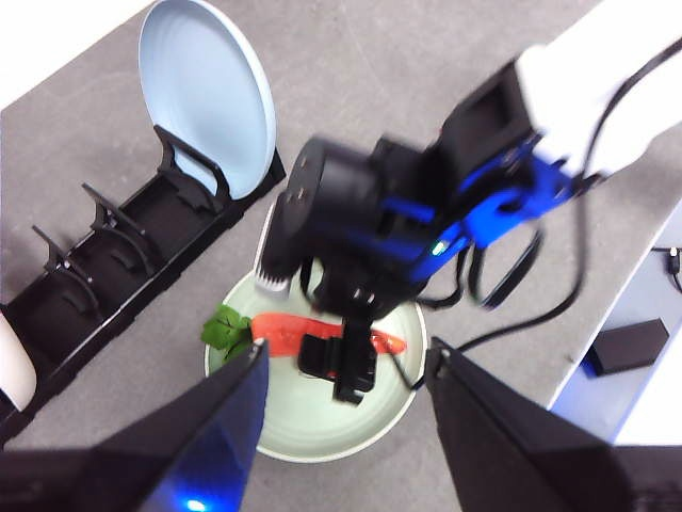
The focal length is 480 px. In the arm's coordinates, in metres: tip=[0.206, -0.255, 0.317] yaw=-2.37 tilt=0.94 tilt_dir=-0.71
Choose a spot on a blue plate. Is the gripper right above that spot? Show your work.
Blue plate: at (210, 95)
Where the gripper would land: (399, 499)
Offset right in the image ≈ -0.166 m
Offset up in the image ≈ 0.370 m
Image right, in the arm's axes = (cos(yaw), sin(yaw)) = (cos(-2.37), sin(-2.37)) = (-0.717, -0.697)
Image up, in the arm's axes = (-sin(yaw), cos(yaw)) = (0.697, -0.717)
Move = offset right · image right + offset up · image up = -0.166 · (-0.717, -0.697) + 0.370 · (0.697, -0.717) = (0.377, -0.150) m
New position = tip + move = (0.206, -0.255) + (0.377, -0.150) = (0.583, -0.405) m
Length of the move = √(0.377² + (-0.150)²) = 0.406 m
Lined up (within 0.02 m)? 0.406 ≥ 0.02, so no
